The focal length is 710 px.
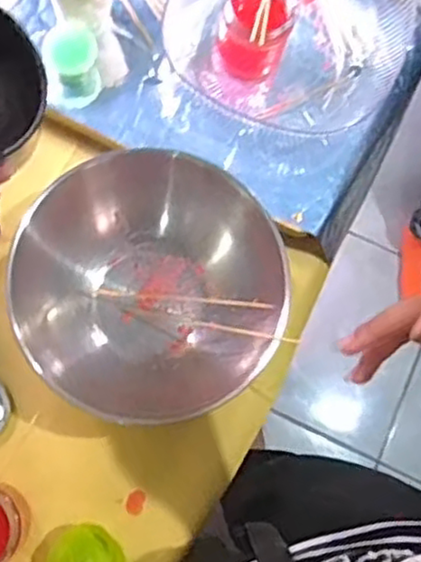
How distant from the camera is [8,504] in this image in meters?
0.587

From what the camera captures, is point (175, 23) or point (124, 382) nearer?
point (124, 382)

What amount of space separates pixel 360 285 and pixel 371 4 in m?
0.744

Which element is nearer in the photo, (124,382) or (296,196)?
(124,382)

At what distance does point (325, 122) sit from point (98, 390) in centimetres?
35.2

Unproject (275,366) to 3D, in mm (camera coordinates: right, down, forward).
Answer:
(63, 82, 688)

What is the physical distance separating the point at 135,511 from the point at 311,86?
17.89 inches

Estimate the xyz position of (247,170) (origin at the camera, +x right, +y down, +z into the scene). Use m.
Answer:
(0.037, -0.111, 0.709)

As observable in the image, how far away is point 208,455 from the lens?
26.94 inches

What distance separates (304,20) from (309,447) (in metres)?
0.858

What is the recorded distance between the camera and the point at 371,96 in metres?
0.728

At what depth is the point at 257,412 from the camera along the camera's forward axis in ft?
2.227

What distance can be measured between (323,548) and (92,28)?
518 millimetres

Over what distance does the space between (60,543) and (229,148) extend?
407 millimetres

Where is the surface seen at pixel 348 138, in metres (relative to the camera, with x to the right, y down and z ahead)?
(0.140, -0.145, 0.722)

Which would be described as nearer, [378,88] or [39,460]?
[39,460]

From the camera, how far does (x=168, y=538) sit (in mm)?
654

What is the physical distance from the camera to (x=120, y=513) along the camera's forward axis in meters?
0.659

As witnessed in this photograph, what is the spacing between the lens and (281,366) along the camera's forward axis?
2.261 feet

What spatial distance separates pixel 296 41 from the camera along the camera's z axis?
2.446 feet

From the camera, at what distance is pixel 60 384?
58.3 centimetres
